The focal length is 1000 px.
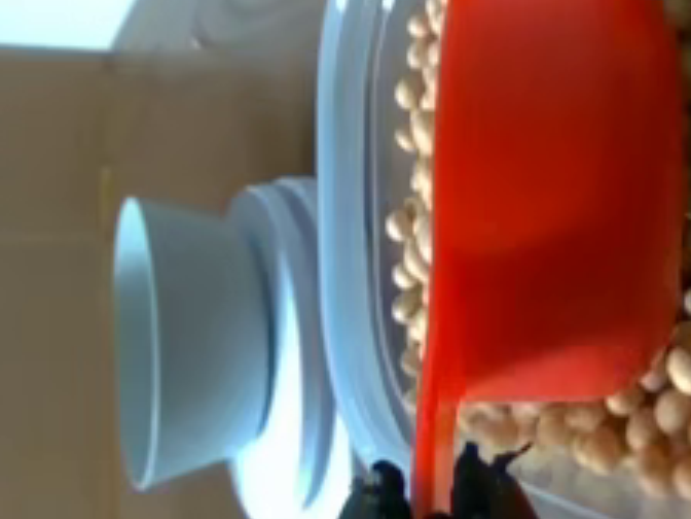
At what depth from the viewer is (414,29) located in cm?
20.7

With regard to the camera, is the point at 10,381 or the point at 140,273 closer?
the point at 140,273

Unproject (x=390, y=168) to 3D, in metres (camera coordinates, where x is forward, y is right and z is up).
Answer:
(0.218, 0.010, 0.020)

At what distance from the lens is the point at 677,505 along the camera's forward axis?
5.46 inches

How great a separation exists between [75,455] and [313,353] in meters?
0.89

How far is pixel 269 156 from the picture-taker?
1.756 ft

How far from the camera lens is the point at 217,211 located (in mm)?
649

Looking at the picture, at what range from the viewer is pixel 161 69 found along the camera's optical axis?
83.2 cm

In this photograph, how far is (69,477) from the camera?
3.869 ft

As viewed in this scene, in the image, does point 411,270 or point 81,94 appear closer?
point 411,270

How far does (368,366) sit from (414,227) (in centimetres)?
3.2

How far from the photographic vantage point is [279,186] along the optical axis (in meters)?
0.42

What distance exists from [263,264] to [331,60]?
19.3 centimetres

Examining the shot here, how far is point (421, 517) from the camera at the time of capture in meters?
0.09

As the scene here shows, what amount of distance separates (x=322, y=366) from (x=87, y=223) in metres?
0.87

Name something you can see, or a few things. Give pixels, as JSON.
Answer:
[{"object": "red scoop", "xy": [556, 183]}]

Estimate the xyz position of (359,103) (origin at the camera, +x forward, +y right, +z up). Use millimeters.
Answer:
(219, 3, 34)

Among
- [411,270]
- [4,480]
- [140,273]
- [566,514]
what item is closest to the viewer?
[566,514]
